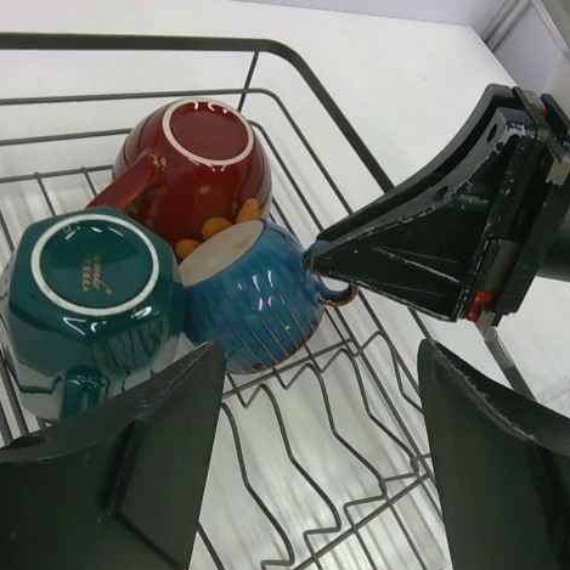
### Shifting the dark-blue striped cup which way, right or left in the camera view, would widen the horizontal gap between it and the teal mug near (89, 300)?
right

### In the picture, if the dark-blue striped cup slid a little to the right, would the sideways gap between the dark-blue striped cup and the teal mug widen?
yes

